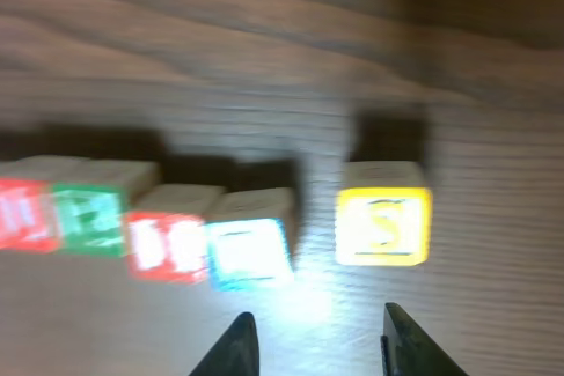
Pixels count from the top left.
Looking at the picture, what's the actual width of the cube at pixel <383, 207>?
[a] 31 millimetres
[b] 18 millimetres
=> a
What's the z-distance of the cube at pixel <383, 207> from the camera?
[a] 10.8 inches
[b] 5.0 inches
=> b
